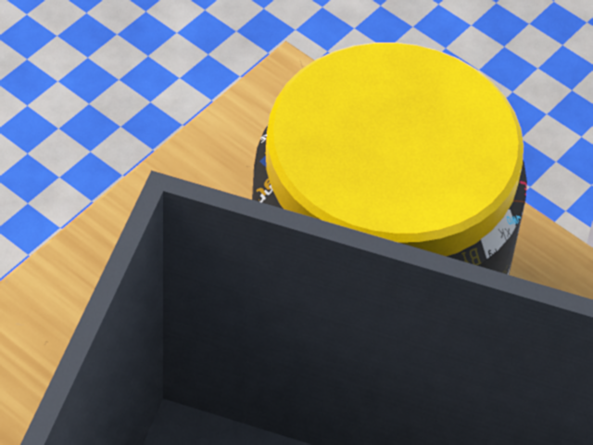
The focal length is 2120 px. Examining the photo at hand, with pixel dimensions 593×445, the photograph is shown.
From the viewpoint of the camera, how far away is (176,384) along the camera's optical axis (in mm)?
722

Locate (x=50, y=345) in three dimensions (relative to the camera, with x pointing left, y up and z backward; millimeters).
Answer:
(86, -43, -746)

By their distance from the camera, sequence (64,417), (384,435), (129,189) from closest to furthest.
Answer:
1. (64,417)
2. (384,435)
3. (129,189)

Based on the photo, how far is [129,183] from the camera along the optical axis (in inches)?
31.14

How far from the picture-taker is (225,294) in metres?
0.670

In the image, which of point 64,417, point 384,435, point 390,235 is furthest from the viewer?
point 384,435

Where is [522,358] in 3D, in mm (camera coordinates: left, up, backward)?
(-69, -41, -645)

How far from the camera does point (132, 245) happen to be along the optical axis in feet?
2.053

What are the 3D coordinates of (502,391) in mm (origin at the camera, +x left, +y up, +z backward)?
(-64, -53, -663)

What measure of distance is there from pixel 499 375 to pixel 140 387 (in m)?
0.118

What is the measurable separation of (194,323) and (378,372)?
0.062 m

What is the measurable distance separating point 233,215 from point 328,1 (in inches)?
57.22

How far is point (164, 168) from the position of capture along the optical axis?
2.612 feet

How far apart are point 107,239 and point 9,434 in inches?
3.48

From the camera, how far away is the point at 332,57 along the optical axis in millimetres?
693

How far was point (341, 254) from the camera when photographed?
2.081 feet

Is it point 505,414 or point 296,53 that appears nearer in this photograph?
point 505,414

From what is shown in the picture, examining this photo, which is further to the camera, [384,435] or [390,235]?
[384,435]

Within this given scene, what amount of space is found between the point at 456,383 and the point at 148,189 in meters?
0.116

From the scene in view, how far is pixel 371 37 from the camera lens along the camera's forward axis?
2.048 meters

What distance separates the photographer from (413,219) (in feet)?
2.149

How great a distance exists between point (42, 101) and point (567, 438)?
135.9 cm

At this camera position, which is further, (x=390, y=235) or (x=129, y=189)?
(x=129, y=189)
